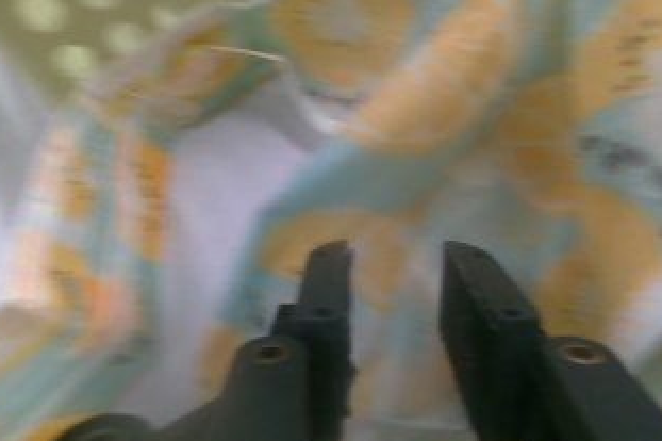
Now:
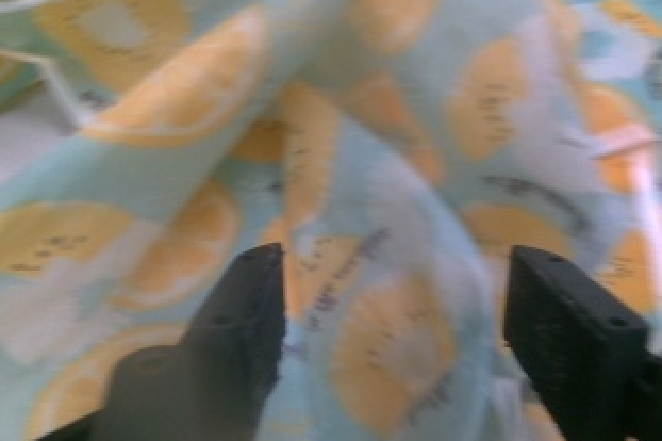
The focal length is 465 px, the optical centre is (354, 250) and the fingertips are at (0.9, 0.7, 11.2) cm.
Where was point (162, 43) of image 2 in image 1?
[383, 32]
